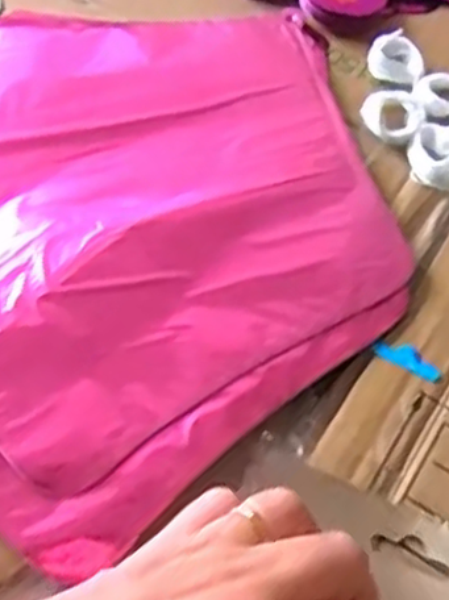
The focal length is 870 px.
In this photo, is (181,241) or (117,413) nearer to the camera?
(117,413)

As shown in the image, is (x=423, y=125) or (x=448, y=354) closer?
(x=448, y=354)

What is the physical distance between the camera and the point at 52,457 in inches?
12.30

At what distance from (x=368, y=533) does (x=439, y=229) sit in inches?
5.13

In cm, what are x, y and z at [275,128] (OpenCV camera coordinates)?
(2.3, -7.6, 38.1)

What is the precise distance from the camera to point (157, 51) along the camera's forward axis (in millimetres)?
412

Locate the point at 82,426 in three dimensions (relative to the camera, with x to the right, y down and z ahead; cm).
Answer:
(-4.9, 4.3, 31.6)

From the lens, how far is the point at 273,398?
1.072ft

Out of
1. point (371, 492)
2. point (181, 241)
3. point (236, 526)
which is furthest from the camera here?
point (181, 241)

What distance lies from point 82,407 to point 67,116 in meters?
0.14

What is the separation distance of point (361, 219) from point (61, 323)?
0.417 feet

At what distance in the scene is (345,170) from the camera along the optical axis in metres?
0.37

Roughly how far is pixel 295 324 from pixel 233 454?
5.5 cm

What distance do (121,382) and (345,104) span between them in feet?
0.56

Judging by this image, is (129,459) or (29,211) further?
(29,211)

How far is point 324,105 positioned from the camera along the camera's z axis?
38.8 cm

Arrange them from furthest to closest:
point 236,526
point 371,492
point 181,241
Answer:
point 181,241, point 371,492, point 236,526

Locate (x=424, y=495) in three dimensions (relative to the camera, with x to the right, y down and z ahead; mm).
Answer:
(70, 67, 311)

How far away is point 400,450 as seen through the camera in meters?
0.32

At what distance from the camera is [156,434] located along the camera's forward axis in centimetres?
31.8

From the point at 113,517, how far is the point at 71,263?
9.9cm

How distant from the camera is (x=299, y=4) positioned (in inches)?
17.11

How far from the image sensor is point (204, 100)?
388 mm
